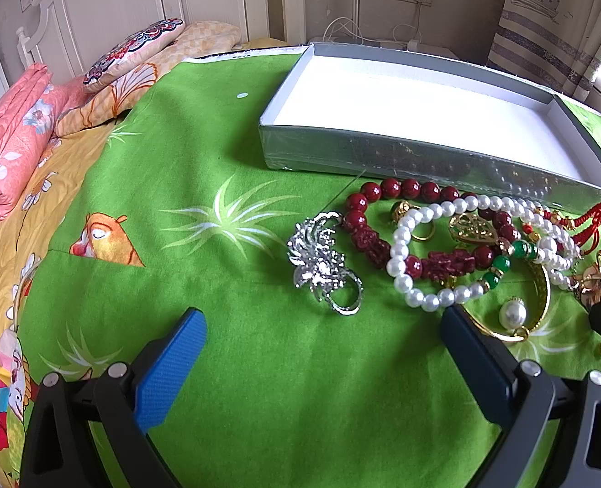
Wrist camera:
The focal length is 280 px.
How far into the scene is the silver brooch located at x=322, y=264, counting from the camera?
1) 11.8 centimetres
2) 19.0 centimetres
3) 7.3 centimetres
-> 1
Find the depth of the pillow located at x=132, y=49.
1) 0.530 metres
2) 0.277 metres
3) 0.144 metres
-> 1
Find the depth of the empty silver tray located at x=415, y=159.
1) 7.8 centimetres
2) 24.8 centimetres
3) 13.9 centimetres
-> 3
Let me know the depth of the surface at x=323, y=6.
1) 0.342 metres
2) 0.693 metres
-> 2
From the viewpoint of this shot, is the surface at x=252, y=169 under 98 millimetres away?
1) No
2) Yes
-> 1
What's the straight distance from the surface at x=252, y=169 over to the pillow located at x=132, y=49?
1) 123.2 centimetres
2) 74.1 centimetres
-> 2
